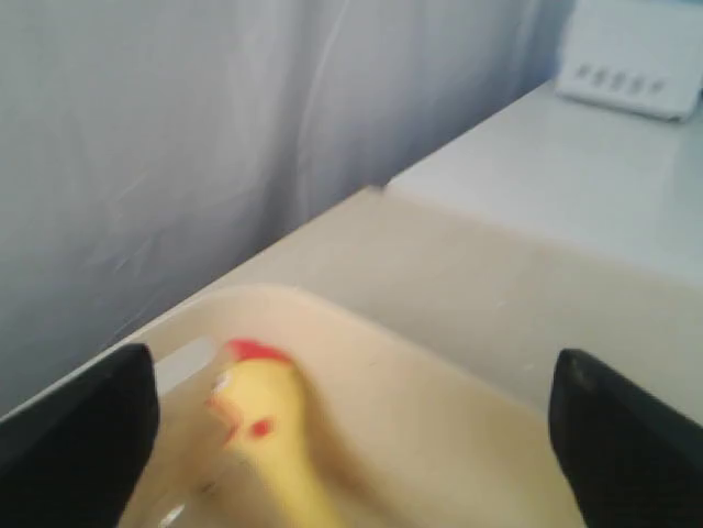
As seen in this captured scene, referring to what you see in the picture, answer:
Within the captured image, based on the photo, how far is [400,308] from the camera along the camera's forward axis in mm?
577

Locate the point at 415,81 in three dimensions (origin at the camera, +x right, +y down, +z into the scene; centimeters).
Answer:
(12.5, -29.7, 102.2)

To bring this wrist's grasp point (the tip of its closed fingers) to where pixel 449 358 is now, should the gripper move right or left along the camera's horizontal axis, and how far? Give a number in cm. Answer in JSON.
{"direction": "right", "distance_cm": 9.4}

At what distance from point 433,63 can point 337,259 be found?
56.9 centimetres

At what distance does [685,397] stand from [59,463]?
543 mm

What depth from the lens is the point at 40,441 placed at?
0.079 meters

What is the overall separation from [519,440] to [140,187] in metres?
0.468

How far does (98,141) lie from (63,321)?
192 millimetres

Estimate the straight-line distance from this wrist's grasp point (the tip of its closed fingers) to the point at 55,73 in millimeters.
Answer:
479

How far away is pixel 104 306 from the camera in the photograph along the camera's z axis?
60.4 centimetres

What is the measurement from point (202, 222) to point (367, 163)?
38.1cm

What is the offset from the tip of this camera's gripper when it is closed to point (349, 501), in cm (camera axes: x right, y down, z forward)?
(-0.1, 14.9, 25.9)

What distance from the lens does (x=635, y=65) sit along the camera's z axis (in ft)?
3.795

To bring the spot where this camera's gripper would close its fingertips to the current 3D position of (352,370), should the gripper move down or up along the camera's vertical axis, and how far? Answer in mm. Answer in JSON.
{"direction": "down", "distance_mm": 53}

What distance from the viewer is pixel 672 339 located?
561 millimetres

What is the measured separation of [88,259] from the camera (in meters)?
0.568

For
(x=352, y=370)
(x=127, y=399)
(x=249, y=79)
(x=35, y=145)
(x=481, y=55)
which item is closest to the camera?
(x=127, y=399)

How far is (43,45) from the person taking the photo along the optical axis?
465 millimetres

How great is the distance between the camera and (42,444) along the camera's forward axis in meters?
0.079

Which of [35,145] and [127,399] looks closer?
[127,399]

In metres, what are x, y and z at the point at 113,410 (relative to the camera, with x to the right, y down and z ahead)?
(-0.043, 0.031, 0.100)

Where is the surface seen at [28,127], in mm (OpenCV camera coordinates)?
(-280, -98, 476)

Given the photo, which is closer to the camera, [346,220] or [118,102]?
[118,102]

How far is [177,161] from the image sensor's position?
61.9 centimetres

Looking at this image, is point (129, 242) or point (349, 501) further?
point (129, 242)

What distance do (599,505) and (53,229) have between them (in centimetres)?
54.3

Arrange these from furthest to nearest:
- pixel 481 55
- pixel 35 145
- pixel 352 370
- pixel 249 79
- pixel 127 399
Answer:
pixel 481 55, pixel 249 79, pixel 35 145, pixel 352 370, pixel 127 399
